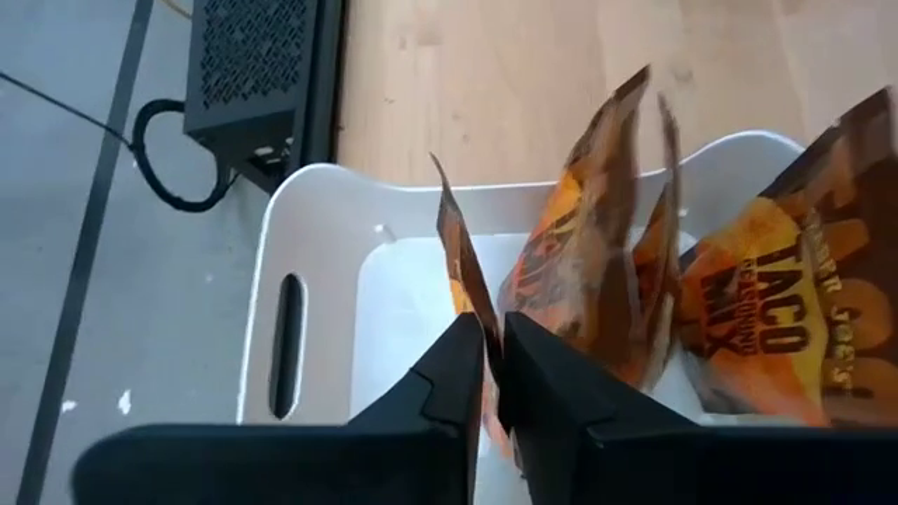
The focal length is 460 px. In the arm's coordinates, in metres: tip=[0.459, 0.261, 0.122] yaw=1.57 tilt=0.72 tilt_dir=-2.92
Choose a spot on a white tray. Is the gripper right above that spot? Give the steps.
White tray: at (351, 225)
Where the gripper would land: (523, 379)
Error right in the image ≈ -0.075 m
Error up in the image ≈ 0.071 m
Image right, in the arm's axes = (cos(yaw), sin(yaw)) = (cos(1.57), sin(1.57)) = (0.001, 1.000)
Image up, in the arm's axes = (-sin(yaw), cos(yaw)) = (-1.000, 0.001)
Move = error right × image right + error up × image up = -0.075 × (0.001, 1.000) + 0.071 × (-1.000, 0.001) = (-0.071, -0.075) m
New position = tip + move = (0.459, 0.261) + (-0.071, -0.075) = (0.388, 0.186) m
Length of the move = √((-0.071)² + (-0.075)²) = 0.103 m
Lined up (within 0.02 m)? 0.103 ≥ 0.02, so no
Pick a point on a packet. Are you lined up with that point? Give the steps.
Packet: at (787, 307)
Where the gripper would land: (523, 379)
Error right in the image ≈ 0.082 m
Error up in the image ≈ 0.011 m
Image right, in the arm's axes = (cos(yaw), sin(yaw)) = (cos(1.57), sin(1.57)) = (0.001, 1.000)
Image up, in the arm's axes = (-sin(yaw), cos(yaw)) = (-1.000, 0.001)
Move = error right × image right + error up × image up = 0.082 × (0.001, 1.000) + 0.011 × (-1.000, 0.001) = (-0.011, 0.082) m
New position = tip + move = (0.459, 0.261) + (-0.011, 0.082) = (0.448, 0.343) m
Length of the move = √((-0.011)² + 0.082²) = 0.083 m
Lined up (within 0.02 m)? 0.083 ≥ 0.02, so no
